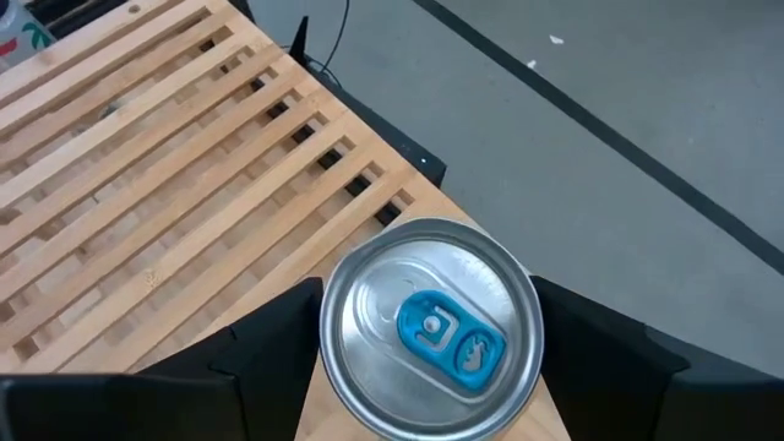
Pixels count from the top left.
Query: With the camera looking straight north, which compass direction, east or west, leads from the Spindrift can seen at (x=434, y=332) toward the white canned beverage seen at (x=26, y=37)?
Result: west
Query: If this image were mirrored top-to-bottom, would the white canned beverage seen at (x=26, y=37) then be to the left or right of the Spindrift can seen at (x=434, y=332)?
Result: left
Query: After turning the picture upside down, would the white canned beverage seen at (x=26, y=37) end up nearer the bottom edge than the Spindrift can seen at (x=434, y=332)?
Result: yes
Query: A rangefinder aimed at the white canned beverage seen at (x=26, y=37) accidentally measured the Spindrift can seen at (x=434, y=332) instead. Is the resulting reading for the white canned beverage seen at (x=26, y=37) too high or too low?
Result: too low
